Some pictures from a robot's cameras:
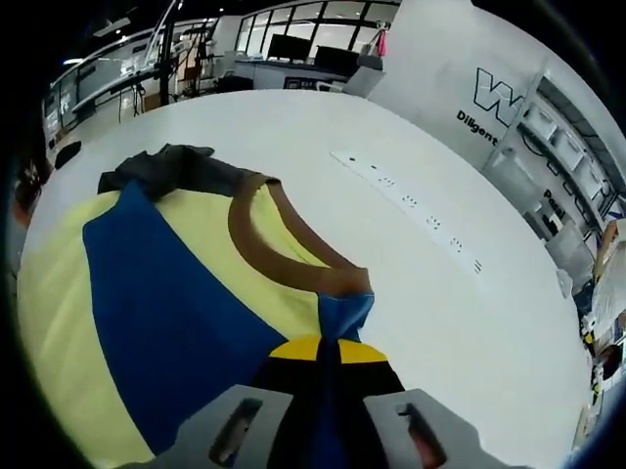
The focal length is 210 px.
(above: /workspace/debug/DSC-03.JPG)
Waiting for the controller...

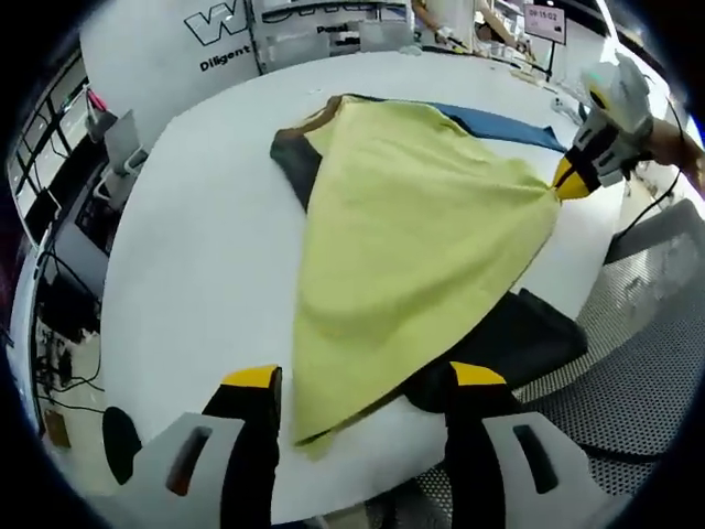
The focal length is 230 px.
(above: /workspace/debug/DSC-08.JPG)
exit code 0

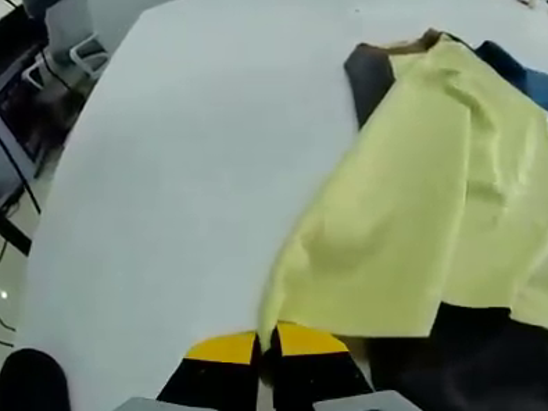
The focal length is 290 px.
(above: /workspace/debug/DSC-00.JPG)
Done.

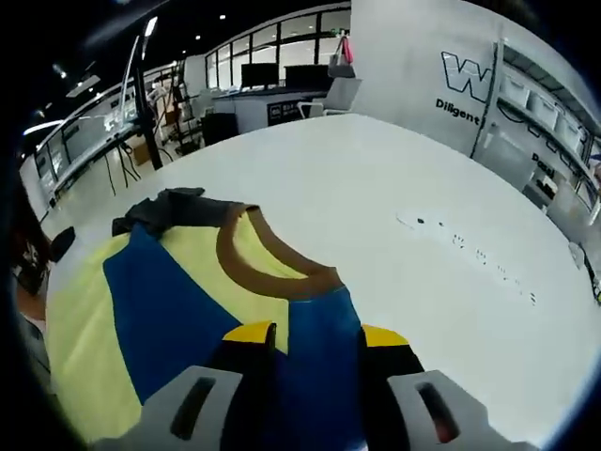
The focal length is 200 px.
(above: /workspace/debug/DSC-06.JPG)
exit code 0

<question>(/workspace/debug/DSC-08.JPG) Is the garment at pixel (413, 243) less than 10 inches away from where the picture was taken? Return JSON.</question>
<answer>{"answer": true}</answer>
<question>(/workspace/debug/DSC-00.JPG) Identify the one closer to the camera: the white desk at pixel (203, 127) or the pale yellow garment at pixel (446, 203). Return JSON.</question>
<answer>{"answer": "pale yellow garment"}</answer>
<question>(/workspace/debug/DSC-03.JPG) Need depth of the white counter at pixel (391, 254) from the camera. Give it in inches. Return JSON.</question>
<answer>{"answer_in": 7.2}</answer>
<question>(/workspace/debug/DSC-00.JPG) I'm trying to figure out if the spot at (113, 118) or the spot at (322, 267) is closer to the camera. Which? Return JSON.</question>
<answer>{"answer": "spot at (322, 267)"}</answer>
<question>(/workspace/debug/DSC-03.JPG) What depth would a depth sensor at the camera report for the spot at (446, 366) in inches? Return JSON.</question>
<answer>{"answer_in": 4.9}</answer>
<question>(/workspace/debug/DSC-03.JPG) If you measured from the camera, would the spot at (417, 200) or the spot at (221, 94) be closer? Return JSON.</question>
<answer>{"answer": "spot at (417, 200)"}</answer>
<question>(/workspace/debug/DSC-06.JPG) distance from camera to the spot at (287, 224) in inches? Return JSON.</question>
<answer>{"answer_in": 8.5}</answer>
